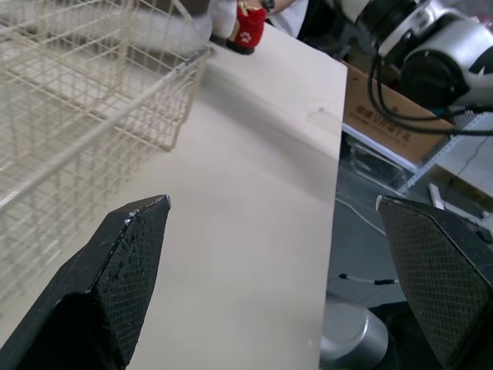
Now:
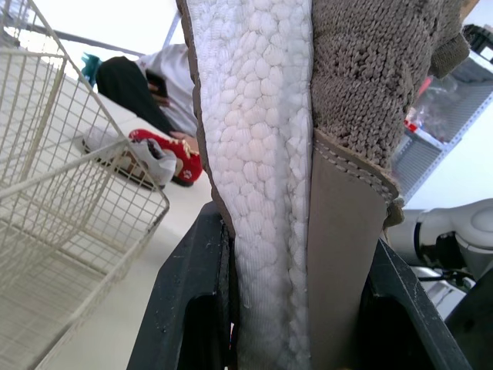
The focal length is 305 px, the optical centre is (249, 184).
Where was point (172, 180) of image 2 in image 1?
[228, 47]
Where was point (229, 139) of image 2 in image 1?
out of view
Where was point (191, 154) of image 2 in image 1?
[248, 10]
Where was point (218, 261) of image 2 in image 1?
on the gripper
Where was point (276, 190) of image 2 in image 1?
out of view
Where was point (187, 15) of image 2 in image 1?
out of view
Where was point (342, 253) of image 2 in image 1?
out of view
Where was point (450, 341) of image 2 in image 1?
on the gripper
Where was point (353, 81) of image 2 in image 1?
out of view
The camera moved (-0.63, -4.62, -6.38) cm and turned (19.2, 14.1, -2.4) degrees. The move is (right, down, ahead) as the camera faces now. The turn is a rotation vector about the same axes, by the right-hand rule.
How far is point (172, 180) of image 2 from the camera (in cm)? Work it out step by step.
In image 1: (228, 47)
Lens distortion: small
Corrected for the turn = (228, 47) rotated by (-19.2, -14.1, 2.4) degrees = (158, 152)
Parallax in y = 152 - 180 = -28 px
Pixels from centre = 152 - 184 = -32 px
Depth = (focal length × move down - pixels from centre × move ahead) / parallax = (305 × (-4.62) - (-32) × (-6.38)) / (-28) = (-1409.1 - 204.16) / (-28) = -1613.26 / (-28) = 57.6 cm
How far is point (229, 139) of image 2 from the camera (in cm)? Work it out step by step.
In image 1: out of view, so can't triangulate
Estimated depth ≈ 6.5 cm
